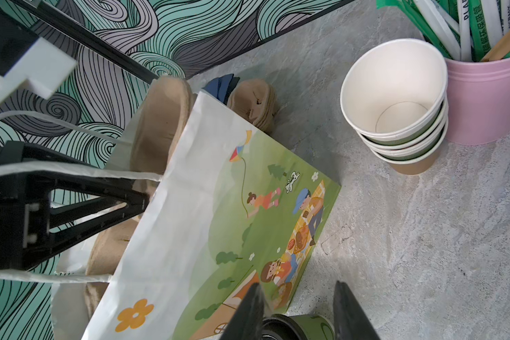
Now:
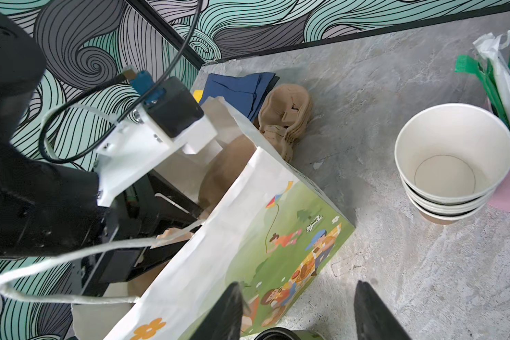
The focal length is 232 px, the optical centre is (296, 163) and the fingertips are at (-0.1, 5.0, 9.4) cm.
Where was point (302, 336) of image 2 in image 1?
[300, 321]
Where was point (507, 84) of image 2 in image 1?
[430, 9]
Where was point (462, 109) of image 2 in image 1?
[393, 45]
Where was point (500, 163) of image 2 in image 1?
[439, 85]
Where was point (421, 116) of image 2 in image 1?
[359, 64]
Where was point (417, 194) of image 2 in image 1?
[376, 143]
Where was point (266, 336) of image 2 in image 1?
[264, 323]
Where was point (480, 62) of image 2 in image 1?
out of view
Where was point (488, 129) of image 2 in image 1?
[422, 57]
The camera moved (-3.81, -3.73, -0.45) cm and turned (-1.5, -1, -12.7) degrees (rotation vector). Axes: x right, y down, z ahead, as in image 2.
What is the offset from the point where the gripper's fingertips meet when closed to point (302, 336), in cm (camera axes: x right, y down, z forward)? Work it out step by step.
Same point in image 1: (300, 321)
Lens distortion: small
With the camera's turn undone = (300, 321) rotated by (1.5, 1, 12.7) degrees = (270, 310)
Parallax in x = 270 - 302 = -32 px
Pixels from centre = 270 - 296 = -26 px
Depth = (focal length · move right - pixels from centre · move ahead) / parallax = (232 · (-3.81) - (-26) · (-0.45)) / (-32) = (-883.92 - 11.7) / (-32) = -895.62 / (-32) = 28.0 cm
Right of the camera ≈ 0.6 cm
Down from the camera ≈ 19.7 cm
Offset = (right, down, depth) - fingertips = (0.6, 19.7, 28.0) - (-0.1, 5.0, 9.4) = (0.7, 14.7, 18.6) cm
If I closed now, would that point be between the fingertips? no
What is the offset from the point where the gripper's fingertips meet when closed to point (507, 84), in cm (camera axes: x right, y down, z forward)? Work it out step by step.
Same point in image 1: (430, 9)
Lens distortion: small, but non-square pixels can throw off triangulation
Depth ≈ 20.1 cm
Right of the camera ≈ 18.3 cm
Down from the camera ≈ -6.4 cm
Offset = (right, down, depth) - fingertips = (18.3, -6.4, 20.1) - (-0.1, 5.0, 9.4) = (18.4, -11.4, 10.7) cm
If I closed now, would that point be between the fingertips? no
